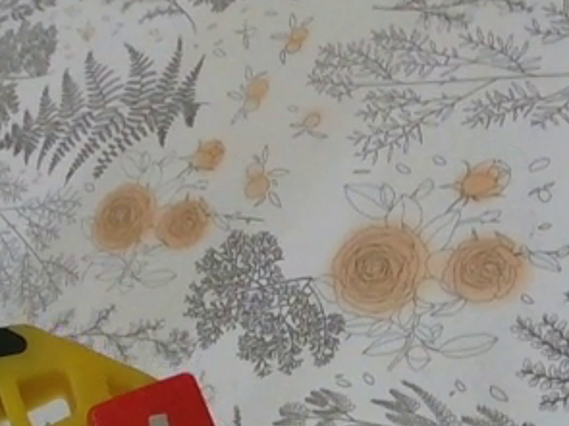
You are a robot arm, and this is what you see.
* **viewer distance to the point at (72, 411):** 14.3cm
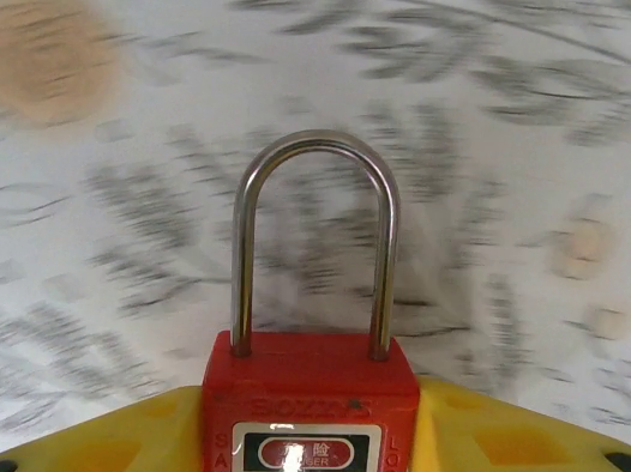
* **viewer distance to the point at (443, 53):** 9.3cm
